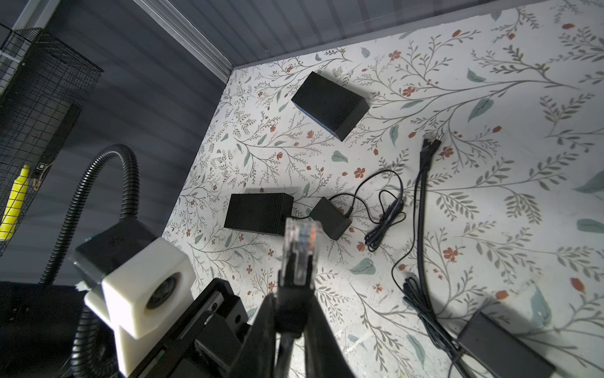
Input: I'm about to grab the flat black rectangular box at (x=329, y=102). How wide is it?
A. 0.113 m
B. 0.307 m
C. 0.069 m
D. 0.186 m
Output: C
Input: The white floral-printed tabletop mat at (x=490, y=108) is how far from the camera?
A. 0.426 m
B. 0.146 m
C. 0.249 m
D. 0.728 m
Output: C
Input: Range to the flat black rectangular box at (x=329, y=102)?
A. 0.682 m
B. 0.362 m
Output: B
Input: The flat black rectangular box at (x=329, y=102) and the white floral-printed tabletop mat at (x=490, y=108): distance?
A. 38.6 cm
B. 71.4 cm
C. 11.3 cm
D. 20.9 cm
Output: D
